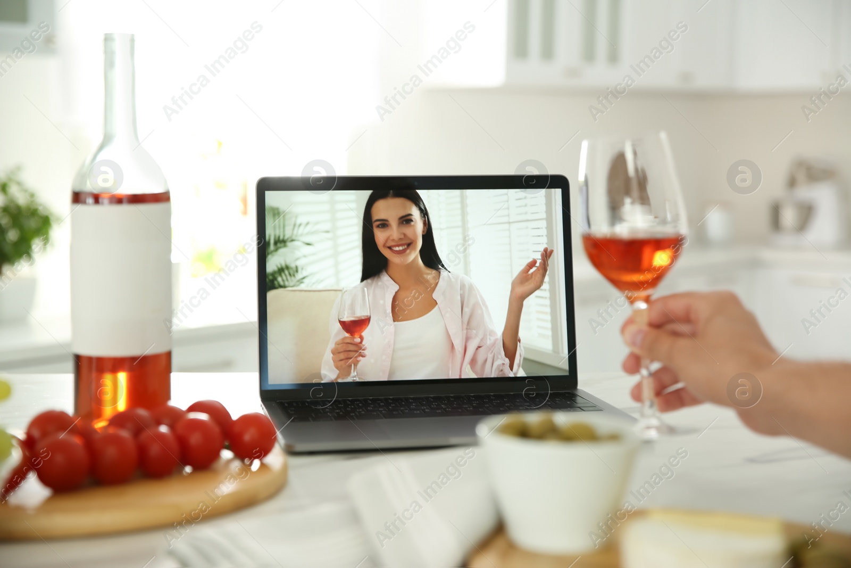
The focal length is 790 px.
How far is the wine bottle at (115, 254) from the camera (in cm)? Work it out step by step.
Endpoints: (122, 34), (120, 412)
Real span: about 35.8 cm
Span in the image = sqrt((122 - 120)^2 + (412 - 34)^2) = 378 px
Distance from the camera = focal length * real span / span in the image = 790 * 35.8 / 378 = 74.8 cm
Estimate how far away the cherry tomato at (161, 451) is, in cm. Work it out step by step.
Endpoints: (160, 425), (160, 477)
Real span: about 4.1 cm
Span in the image = 477 - 425 = 52 px
Distance from the camera = focal length * real span / span in the image = 790 * 4.1 / 52 = 62.3 cm
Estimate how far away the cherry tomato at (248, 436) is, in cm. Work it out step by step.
Endpoints: (227, 436), (276, 436)
Real span: about 4.1 cm
Span in the image = 276 - 227 = 49 px
Distance from the camera = focal length * real span / span in the image = 790 * 4.1 / 49 = 66.1 cm
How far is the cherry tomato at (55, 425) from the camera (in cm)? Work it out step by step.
Endpoints: (26, 431), (76, 418)
Real span: about 4.3 cm
Span in the image = sqrt((76 - 26)^2 + (431 - 418)^2) = 52 px
Distance from the camera = focal length * real span / span in the image = 790 * 4.3 / 52 = 65.3 cm
